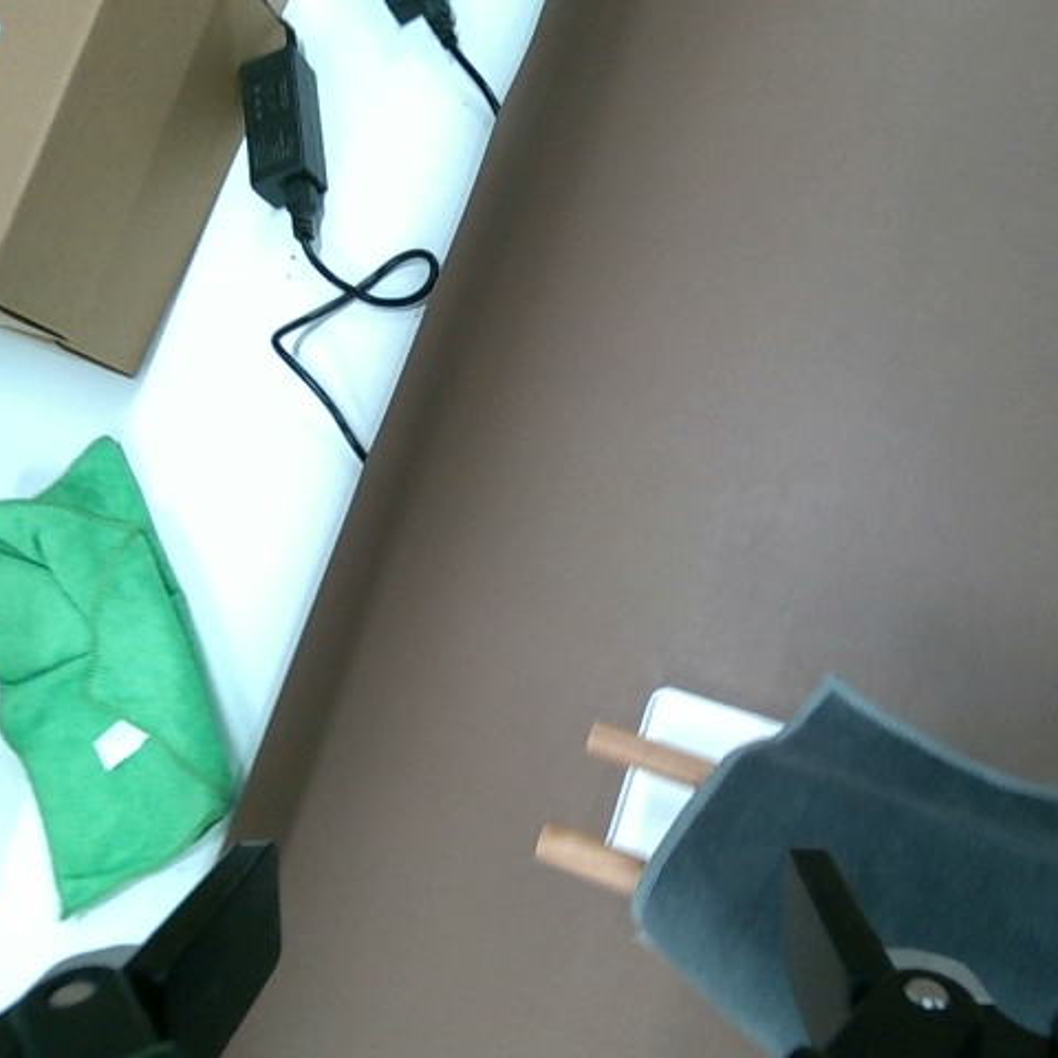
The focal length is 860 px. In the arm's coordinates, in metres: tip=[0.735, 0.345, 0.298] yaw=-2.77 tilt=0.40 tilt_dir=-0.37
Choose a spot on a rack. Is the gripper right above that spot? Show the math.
Rack: pixel (675, 776)
Where the gripper would land: (707, 770)
Gap right in the image ~ -0.014 m
Gap up in the image ~ -0.004 m
Image right, in the arm's axes = (cos(yaw), sin(yaw)) = (cos(-2.77), sin(-2.77)) = (-0.932, -0.363)
Image up, in the arm's axes = (-sin(yaw), cos(yaw)) = (0.363, -0.932)
Move = gap right * image right + gap up * image up = -0.014 * (-0.932, -0.363) + (-0.004) * (0.363, -0.932) = (0.012, 0.009) m
Target = tip + move = (0.735, 0.345) + (0.012, 0.009) = (0.747, 0.354) m
Distance to move = sqrt(0.012**2 + 0.009**2) = 0.015 m
Lined up (within 0.02 m)? 0.015 < 0.02, so yes
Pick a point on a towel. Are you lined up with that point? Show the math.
Towel: pixel (966, 882)
Where the gripper would land: (707, 770)
Gap right in the image ~ 0.094 m
Gap up in the image ~ -0.040 m
Image right, in the arm's axes = (cos(yaw), sin(yaw)) = (cos(-2.77), sin(-2.77)) = (-0.932, -0.363)
Image up, in the arm's axes = (-sin(yaw), cos(yaw)) = (0.363, -0.932)
Move = gap right * image right + gap up * image up = 0.094 * (-0.932, -0.363) + (-0.040) * (0.363, -0.932) = (-0.102, 0.003) m
Target = tip + move = (0.735, 0.345) + (-0.102, 0.003) = (0.633, 0.348) m
Distance to move = sqrt((-0.102)**2 + 0.003**2) = 0.102 m
Lined up (within 0.02 m)? 0.102 >= 0.02, so no
